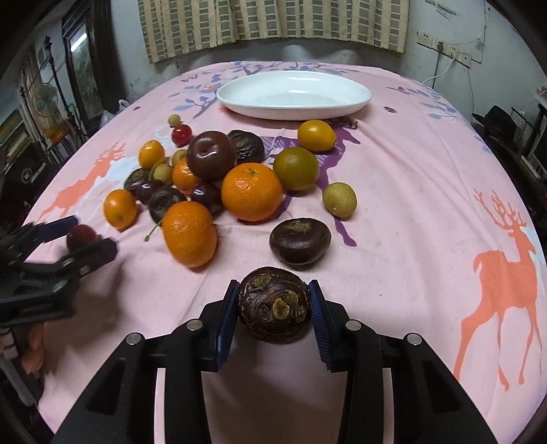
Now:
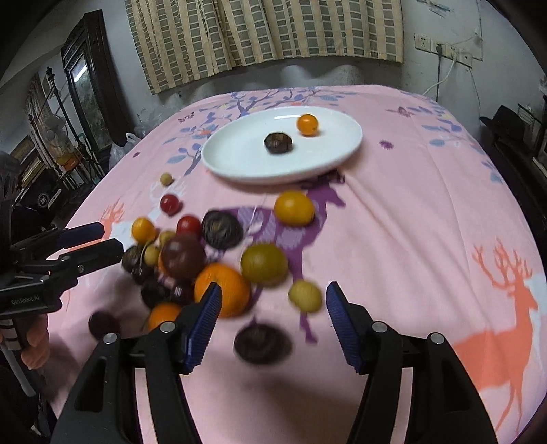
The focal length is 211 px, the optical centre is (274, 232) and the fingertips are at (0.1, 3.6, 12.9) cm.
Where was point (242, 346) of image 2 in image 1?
[281, 237]
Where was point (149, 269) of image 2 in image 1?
[159, 183]
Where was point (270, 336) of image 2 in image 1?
[315, 225]
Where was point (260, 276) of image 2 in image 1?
[294, 177]
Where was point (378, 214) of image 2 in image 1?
[392, 150]
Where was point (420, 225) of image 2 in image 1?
[428, 166]
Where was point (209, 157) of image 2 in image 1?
[226, 96]
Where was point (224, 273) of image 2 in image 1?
[259, 167]
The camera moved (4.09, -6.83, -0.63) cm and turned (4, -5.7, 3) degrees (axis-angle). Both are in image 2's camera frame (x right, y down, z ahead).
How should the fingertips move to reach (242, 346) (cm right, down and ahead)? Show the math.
Same point in image 1: (281, 237)
Lens distortion: too large to triangulate
Estimated depth ~ 13.2 cm
Right of the camera ~ -2.3 cm
Down from the camera ~ 8.0 cm
From the fingertips = (right, down, depth) - fingertips = (-2.3, 8.0, 13.2) - (0.1, 3.6, 12.9) = (-2.4, 4.4, 0.3) cm
Between the fingers? no
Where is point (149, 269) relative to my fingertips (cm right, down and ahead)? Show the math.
Same point in image 1: (159, 183)
Lens distortion: too large to triangulate
Estimated depth ~ 19.7 cm
Right of the camera ~ -13.6 cm
Down from the camera ~ 4.0 cm
From the fingertips = (right, down, depth) - fingertips = (-13.6, 4.0, 19.7) - (0.1, 3.6, 12.9) = (-13.7, 0.4, 6.8) cm
Between the fingers? no
